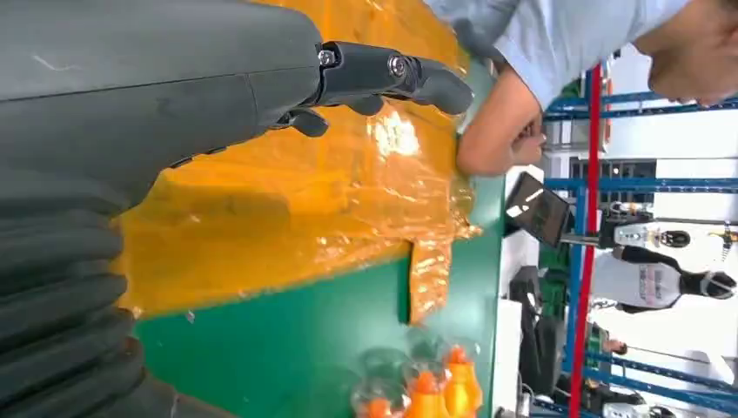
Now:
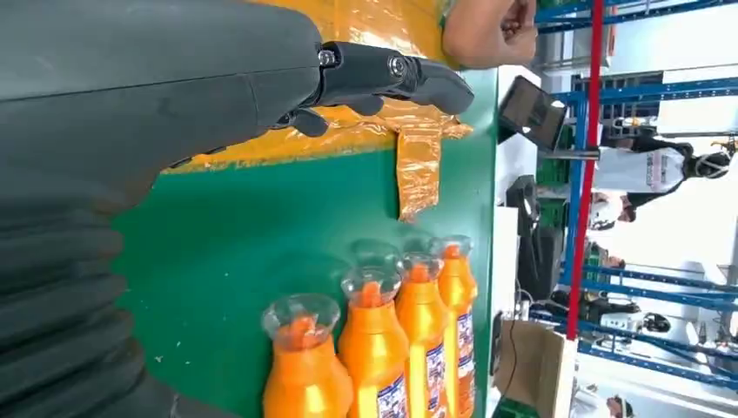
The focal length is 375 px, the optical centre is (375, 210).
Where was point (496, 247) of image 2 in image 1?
[499, 342]
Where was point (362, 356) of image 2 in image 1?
out of view
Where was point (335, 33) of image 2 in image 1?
[364, 159]
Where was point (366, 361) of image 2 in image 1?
out of view
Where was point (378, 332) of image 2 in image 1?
out of view
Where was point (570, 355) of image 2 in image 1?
out of view
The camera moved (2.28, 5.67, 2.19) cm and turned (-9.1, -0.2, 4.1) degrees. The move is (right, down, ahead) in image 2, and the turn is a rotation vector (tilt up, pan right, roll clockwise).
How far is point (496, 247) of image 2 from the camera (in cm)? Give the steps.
In image 1: (499, 342)
Lens distortion: small
Corrected for the turn = (499, 342) rotated by (9.1, 0.2, -4.1) degrees = (502, 270)
Shift in y = 270 - 247 = 23 px
Pixels from centre = 270 - 210 = 60 px
Depth = (focal length × move down - pixels from centre × move ahead) / shift = (375 × 5.67 - 60 × 2.19) / 23 = (2126.25 - 131.4) / 23 = 1994.85 / 23 = 86.7 cm
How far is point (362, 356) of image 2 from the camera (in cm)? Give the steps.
In image 1: out of view, so can't triangulate
Depth by eye ≈ 37.9 cm
